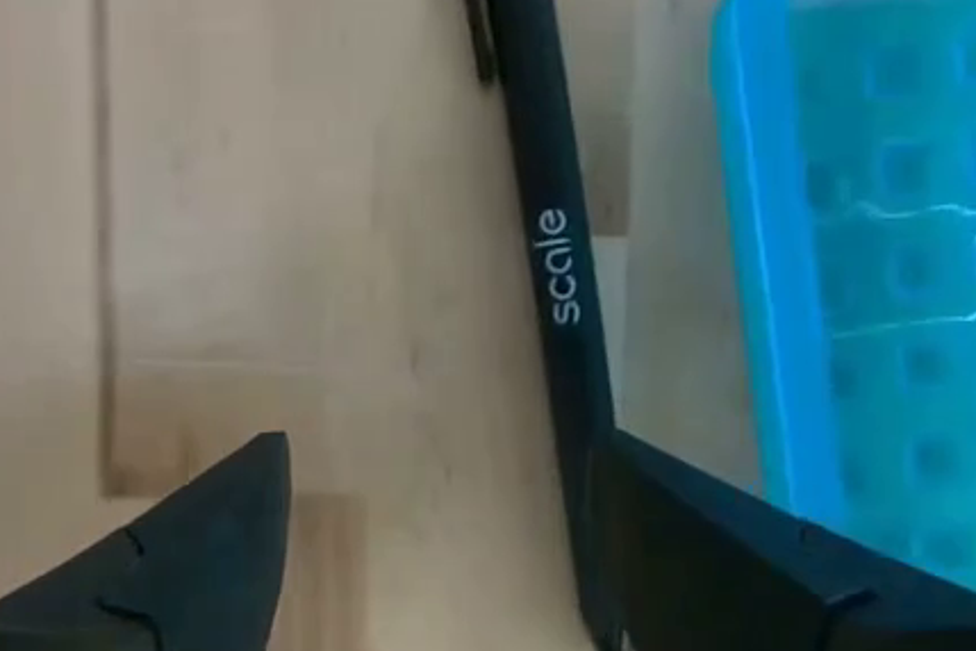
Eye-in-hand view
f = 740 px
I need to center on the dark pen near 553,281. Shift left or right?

right

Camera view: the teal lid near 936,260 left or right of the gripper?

right

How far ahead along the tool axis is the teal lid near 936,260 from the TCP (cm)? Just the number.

3.1

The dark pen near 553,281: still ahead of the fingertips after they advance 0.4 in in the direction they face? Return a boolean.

true

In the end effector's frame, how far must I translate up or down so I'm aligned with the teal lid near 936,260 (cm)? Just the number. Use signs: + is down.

-2.5

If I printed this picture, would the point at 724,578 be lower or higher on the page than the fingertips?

lower

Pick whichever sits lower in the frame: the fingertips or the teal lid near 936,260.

the fingertips

